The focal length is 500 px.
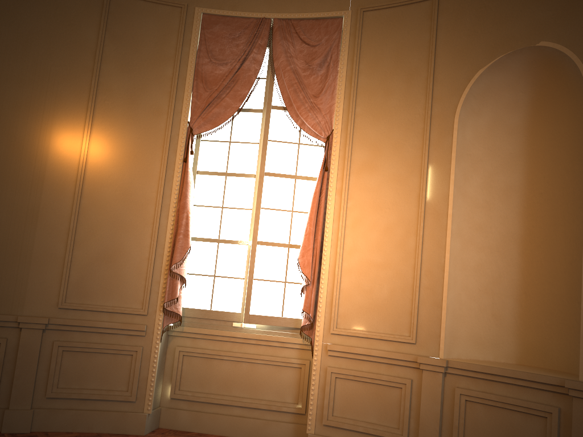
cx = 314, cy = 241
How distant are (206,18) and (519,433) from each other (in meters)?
4.23

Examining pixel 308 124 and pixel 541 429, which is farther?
pixel 308 124

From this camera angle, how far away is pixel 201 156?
4.71 metres

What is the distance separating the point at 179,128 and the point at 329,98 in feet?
4.45

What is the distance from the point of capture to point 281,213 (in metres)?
4.48

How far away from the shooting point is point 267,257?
4.42 meters

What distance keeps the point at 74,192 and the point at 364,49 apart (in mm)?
2733

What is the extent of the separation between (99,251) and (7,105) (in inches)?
53.9

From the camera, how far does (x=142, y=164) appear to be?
4.39 meters

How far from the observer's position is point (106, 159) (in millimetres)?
4322

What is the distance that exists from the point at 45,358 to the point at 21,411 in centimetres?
42

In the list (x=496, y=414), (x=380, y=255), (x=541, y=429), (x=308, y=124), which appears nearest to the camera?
(x=541, y=429)

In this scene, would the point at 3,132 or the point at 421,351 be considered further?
the point at 3,132

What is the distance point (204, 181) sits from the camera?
184 inches

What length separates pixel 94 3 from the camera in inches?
173

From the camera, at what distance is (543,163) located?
3833 millimetres

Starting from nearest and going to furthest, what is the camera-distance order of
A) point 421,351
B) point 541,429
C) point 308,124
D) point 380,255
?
point 541,429 → point 421,351 → point 380,255 → point 308,124

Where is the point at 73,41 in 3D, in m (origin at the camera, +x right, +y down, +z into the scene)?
(-2.06, -1.71, 4.31)

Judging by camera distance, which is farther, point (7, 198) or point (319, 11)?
point (319, 11)

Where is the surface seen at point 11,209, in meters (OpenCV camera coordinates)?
(-2.42, -0.26, 4.04)

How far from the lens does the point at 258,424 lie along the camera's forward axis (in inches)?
169

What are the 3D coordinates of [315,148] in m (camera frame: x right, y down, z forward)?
(0.01, -0.84, 4.56)

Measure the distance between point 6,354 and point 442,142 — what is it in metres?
3.78
